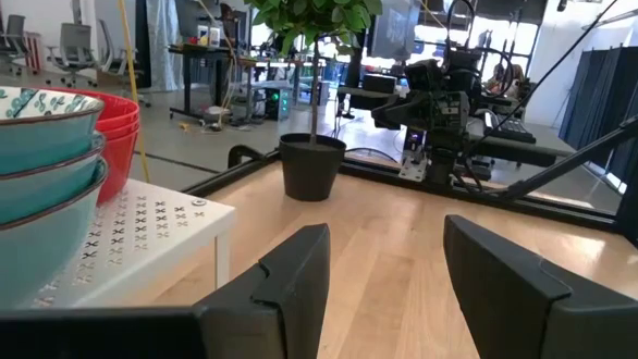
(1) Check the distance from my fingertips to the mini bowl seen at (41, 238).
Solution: about 118 mm
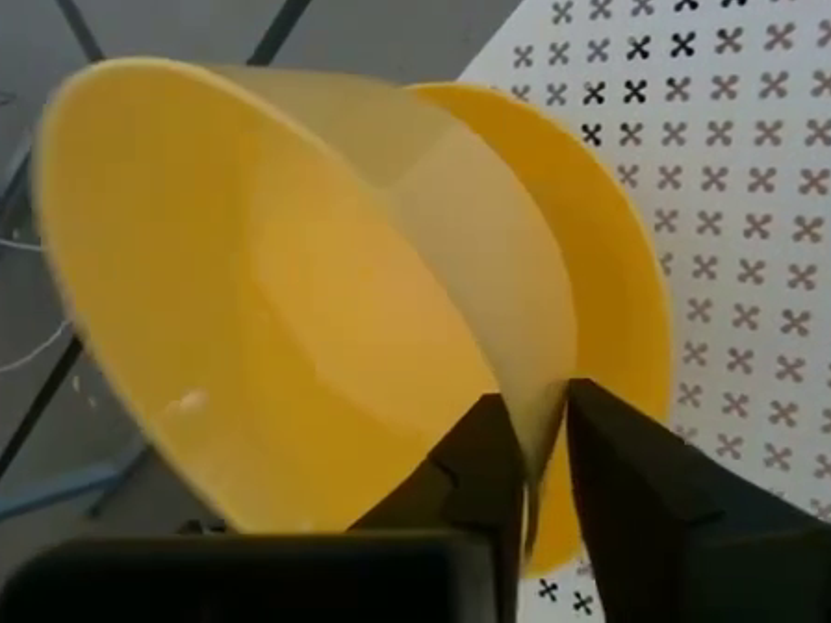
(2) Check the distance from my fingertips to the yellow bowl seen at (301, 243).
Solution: about 79 mm
